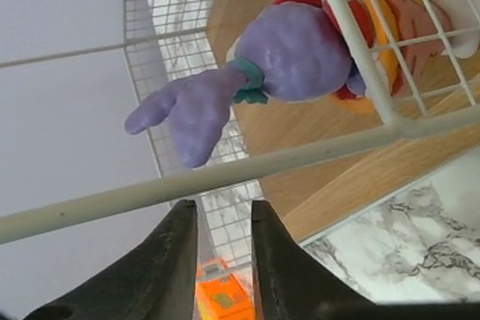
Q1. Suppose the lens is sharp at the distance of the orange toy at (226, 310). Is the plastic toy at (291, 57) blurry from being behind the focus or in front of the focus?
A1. In front of the focus.

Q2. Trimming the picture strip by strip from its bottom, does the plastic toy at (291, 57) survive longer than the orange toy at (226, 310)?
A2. Yes.

